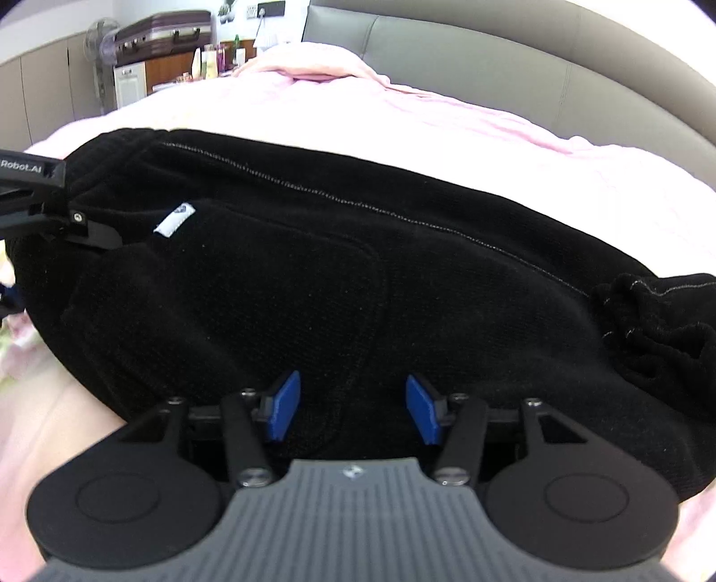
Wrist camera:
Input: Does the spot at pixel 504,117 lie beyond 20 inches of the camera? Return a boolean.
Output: true
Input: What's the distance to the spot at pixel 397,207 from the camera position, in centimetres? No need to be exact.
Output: 20 centimetres
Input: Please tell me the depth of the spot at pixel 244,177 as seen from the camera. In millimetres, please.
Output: 210 millimetres
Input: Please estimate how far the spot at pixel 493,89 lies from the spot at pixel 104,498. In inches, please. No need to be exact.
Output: 45 inches
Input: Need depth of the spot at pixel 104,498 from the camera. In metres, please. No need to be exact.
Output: 0.04 metres
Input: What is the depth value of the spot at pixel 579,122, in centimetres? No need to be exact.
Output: 72 centimetres
